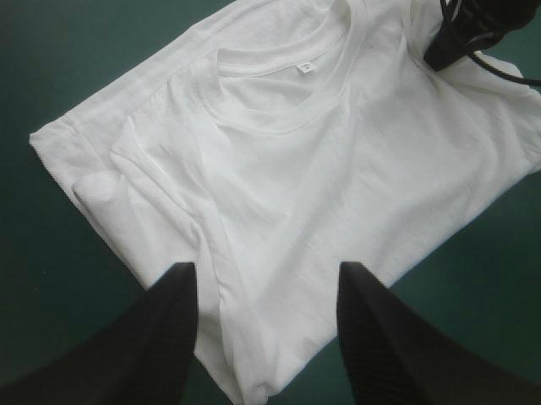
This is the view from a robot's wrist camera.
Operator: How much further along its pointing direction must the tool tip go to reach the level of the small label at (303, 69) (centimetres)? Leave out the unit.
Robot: 32.3
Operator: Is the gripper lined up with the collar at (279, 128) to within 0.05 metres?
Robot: Yes.
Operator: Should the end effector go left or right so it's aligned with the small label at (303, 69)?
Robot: right
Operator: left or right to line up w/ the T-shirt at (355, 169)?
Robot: right
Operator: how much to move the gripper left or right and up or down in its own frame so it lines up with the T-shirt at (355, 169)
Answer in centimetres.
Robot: right by 8.4; down by 5.6
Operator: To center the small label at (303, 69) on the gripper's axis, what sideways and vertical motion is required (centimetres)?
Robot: right by 3.7; up by 3.0
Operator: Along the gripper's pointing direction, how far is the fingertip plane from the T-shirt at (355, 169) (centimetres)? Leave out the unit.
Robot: 27.0
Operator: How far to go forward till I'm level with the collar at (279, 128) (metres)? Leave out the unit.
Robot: 0.284
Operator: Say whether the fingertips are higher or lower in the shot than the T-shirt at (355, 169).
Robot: Lower.
